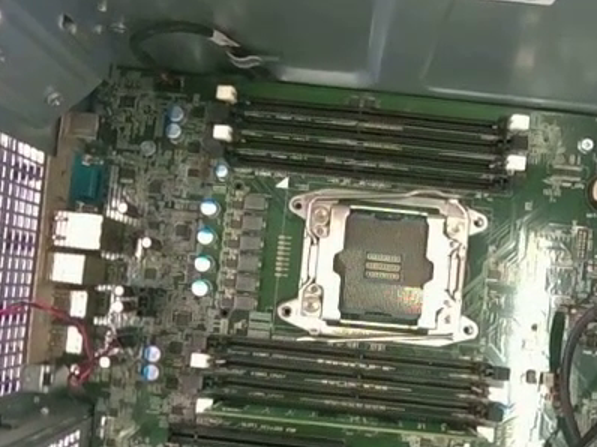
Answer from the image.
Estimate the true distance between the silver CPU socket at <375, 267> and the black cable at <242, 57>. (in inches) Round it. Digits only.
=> 5
